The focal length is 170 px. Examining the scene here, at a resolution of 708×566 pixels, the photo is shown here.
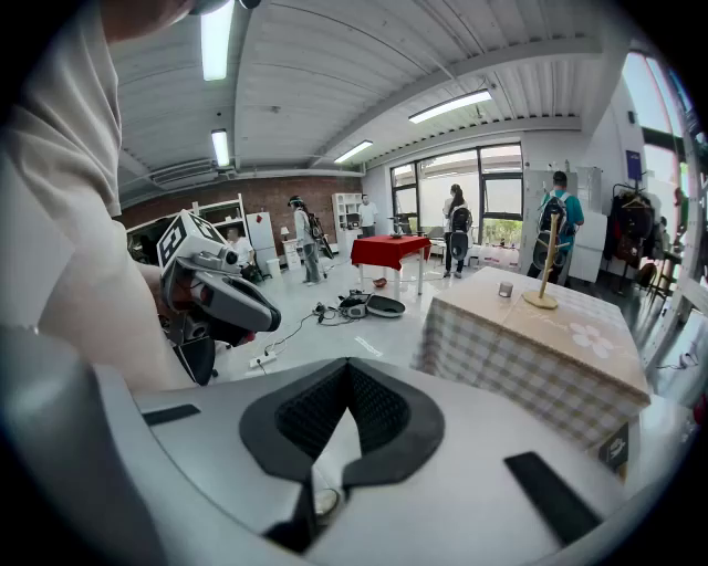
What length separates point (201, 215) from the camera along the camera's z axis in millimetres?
2918

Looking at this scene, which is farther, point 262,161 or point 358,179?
point 358,179

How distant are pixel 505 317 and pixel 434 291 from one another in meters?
2.02

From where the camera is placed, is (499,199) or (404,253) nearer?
(404,253)

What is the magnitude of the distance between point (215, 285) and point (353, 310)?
1773 millimetres

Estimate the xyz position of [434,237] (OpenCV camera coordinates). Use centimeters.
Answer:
(211.4, -108.2, 396.4)

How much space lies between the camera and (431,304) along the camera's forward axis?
64.0cm

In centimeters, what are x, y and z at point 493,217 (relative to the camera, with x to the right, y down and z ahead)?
(309.9, -135.5, 287.3)

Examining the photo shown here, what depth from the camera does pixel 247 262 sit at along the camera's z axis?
2900 millimetres

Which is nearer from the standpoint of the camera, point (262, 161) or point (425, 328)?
point (425, 328)

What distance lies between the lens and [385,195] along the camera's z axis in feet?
15.48

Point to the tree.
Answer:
(543, 271)

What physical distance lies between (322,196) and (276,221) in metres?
1.58

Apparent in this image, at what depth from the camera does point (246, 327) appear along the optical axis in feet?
0.52

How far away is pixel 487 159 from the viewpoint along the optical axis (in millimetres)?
2538

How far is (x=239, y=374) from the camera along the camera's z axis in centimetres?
116.2

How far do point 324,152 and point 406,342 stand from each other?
4.22 m

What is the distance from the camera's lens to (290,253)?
13.459ft
